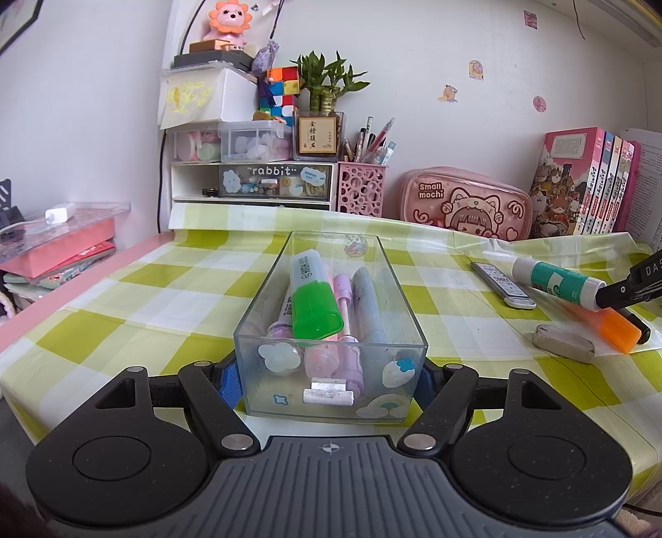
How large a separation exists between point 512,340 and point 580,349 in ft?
0.184

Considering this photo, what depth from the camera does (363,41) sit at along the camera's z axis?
1.365ft

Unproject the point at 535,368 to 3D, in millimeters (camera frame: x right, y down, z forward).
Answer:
(132, 58, 160)

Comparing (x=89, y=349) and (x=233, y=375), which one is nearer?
(x=233, y=375)

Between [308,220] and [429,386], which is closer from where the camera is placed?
[429,386]

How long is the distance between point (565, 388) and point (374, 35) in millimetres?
564

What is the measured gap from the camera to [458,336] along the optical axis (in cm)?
19.8

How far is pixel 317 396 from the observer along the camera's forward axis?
11.6 centimetres

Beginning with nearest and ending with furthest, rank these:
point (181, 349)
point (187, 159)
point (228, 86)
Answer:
point (181, 349)
point (228, 86)
point (187, 159)

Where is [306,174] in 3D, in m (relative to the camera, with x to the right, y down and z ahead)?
(-0.029, -0.129, 0.365)

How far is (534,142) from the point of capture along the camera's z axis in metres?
0.449

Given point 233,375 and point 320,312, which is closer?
point 233,375

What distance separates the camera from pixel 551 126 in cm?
42.8

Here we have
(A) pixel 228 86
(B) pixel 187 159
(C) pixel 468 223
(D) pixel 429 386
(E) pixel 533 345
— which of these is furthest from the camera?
(C) pixel 468 223

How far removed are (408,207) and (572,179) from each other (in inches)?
10.98

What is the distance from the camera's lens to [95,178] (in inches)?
20.18

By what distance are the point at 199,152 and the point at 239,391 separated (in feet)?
1.146

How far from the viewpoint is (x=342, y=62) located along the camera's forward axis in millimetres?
418

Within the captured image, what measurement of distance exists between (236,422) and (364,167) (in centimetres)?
43.4

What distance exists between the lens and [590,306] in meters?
0.197

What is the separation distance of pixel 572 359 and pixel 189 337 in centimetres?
26.3

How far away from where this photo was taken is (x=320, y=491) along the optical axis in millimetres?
47

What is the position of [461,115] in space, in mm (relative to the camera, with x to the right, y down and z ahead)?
(230, -287, 454)
